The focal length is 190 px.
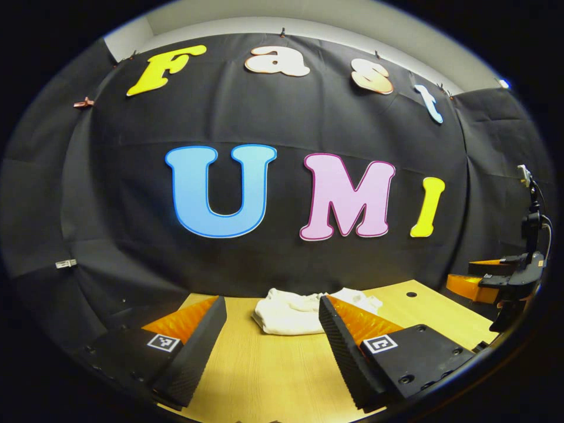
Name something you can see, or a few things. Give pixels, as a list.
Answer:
- pale wall [311,20]

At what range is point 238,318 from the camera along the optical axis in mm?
550

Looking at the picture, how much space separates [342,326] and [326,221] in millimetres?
510

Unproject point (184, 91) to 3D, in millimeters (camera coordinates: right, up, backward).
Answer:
(-310, 447, -428)

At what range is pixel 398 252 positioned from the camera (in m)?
0.663

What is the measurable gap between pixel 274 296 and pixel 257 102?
75.9 cm

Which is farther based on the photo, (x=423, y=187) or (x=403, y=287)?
(x=403, y=287)

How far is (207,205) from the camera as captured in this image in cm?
52.6

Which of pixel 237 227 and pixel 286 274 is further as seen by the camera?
pixel 286 274

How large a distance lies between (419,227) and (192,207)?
87.1 centimetres

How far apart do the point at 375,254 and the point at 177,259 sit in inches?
29.04

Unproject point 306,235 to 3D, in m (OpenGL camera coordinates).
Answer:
(0.080, -0.087, -0.588)

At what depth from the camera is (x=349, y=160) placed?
544 millimetres

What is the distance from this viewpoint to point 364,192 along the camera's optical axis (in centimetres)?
57.4

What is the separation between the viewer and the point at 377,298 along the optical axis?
25.29 inches

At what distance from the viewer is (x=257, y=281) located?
2.144ft

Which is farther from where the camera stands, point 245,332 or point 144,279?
point 144,279

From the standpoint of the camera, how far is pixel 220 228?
1.800 feet
